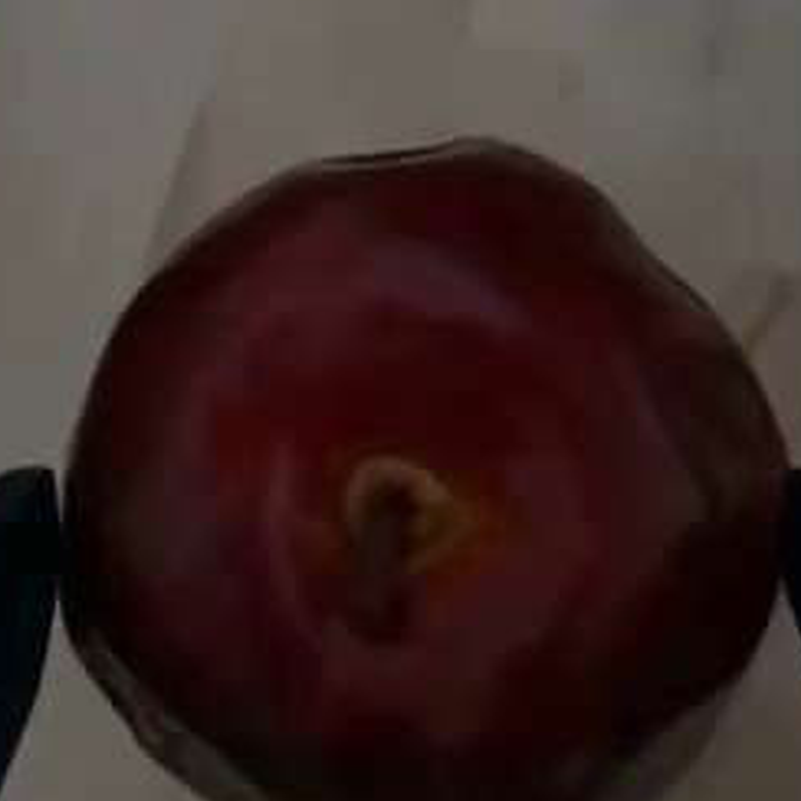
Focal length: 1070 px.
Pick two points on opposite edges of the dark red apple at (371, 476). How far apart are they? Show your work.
True size ≈ 6.6 cm
Edges: (108, 345), (742, 662)
Size in pixels = √((742 − 108)² + (662 − 345)²) = 709 px
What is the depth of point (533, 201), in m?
0.10
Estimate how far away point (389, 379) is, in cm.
9.0
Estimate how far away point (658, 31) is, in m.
0.19
